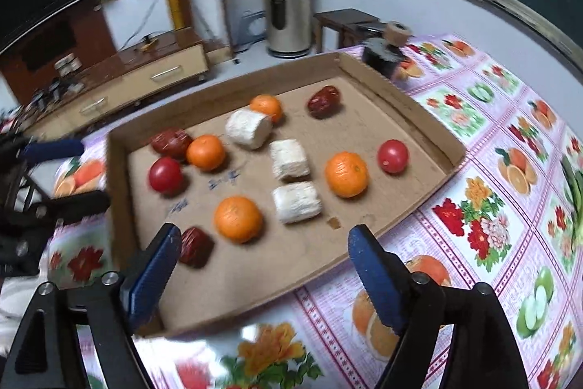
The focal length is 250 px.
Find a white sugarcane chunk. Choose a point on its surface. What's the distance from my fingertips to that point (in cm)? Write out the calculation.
Where the fingertips would meet: pixel (265, 228), depth: about 12.9 cm
White sugarcane chunk: pixel (296, 201), depth: about 17.4 cm
Forward = object depth - fingertip depth = 17.4 - 12.9 = 4.5 cm
Right of the fingertips: about 2.2 cm
Down from the fingertips: about -0.6 cm
Total distance = sqrt(forward^2 + right^2 + down^2) = sqrt(4.5^2 + 2.2^2 + (-0.6)^2) = 5.0 cm
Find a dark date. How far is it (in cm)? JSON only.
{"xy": [196, 244], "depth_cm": 16.6}
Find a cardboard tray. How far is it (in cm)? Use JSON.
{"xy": [241, 277], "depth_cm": 16.4}
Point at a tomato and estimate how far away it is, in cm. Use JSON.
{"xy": [394, 153], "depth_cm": 19.9}
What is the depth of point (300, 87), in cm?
30.5
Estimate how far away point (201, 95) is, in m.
0.258
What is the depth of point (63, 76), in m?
1.463
